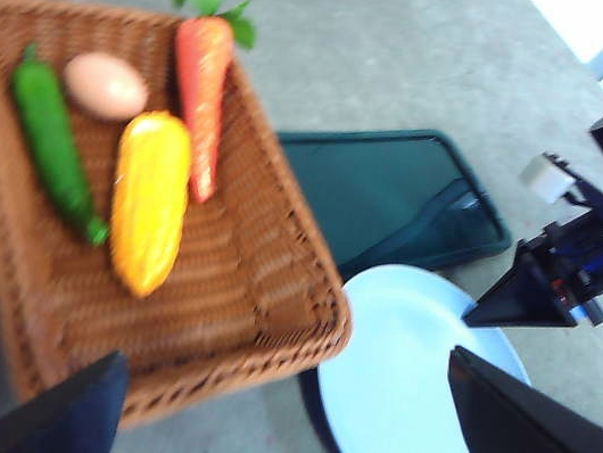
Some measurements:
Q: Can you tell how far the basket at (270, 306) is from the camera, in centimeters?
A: 36.4 cm
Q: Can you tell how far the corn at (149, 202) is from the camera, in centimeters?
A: 32.4 cm
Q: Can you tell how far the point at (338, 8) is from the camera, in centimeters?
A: 69.1 cm
